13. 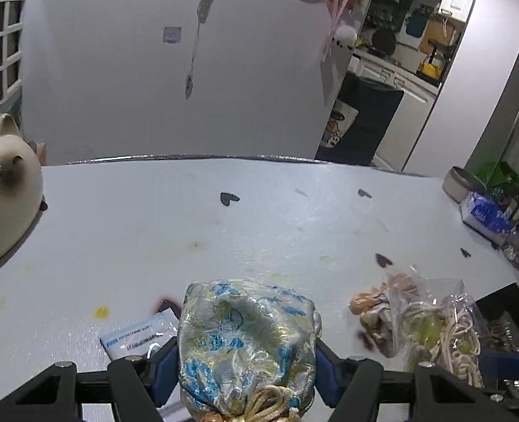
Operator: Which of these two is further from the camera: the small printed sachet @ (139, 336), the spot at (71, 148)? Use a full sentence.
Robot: Depth comparison of the small printed sachet @ (139, 336) and the spot at (71, 148): the farther is the spot at (71, 148).
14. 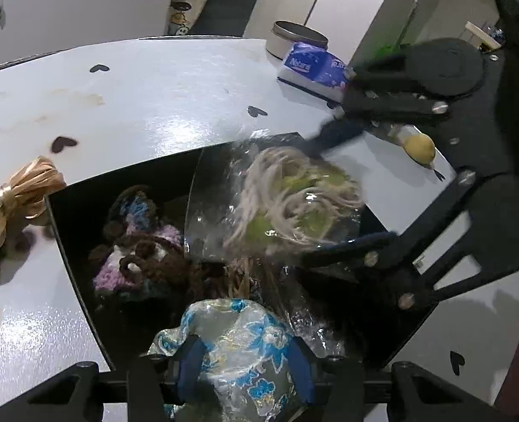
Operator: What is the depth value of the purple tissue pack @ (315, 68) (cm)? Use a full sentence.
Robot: The distance between the lens and the purple tissue pack @ (315, 68) is 46.5 centimetres.
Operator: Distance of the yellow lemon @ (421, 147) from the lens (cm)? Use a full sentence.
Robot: The camera sees the yellow lemon @ (421, 147) at a depth of 46.1 centimetres.
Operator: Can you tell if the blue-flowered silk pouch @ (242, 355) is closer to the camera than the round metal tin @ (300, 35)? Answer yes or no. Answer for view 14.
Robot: yes
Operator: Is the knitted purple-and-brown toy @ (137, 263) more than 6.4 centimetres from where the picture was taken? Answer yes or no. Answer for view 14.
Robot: yes
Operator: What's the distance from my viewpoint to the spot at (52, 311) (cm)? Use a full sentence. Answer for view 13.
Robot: The scene depth at the spot at (52, 311) is 23.2 centimetres.
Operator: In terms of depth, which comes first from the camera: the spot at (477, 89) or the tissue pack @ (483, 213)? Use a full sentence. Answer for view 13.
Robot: In the depth comparison of the spot at (477, 89) and the tissue pack @ (483, 213), the closer one is the tissue pack @ (483, 213).
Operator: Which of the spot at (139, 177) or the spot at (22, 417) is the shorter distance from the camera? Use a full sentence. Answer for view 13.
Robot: The spot at (139, 177) and the spot at (22, 417) differ in depth, and the closer of them is the spot at (22, 417).
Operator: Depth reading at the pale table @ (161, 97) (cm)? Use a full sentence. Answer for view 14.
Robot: The distance between the lens and the pale table @ (161, 97) is 35.9 centimetres.
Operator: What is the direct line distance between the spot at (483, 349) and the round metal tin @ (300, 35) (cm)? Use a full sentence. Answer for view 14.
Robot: The spot at (483, 349) and the round metal tin @ (300, 35) sit about 55.1 centimetres from each other.
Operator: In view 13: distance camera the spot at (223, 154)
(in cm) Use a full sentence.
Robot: The spot at (223, 154) sits 119.7 centimetres from the camera.
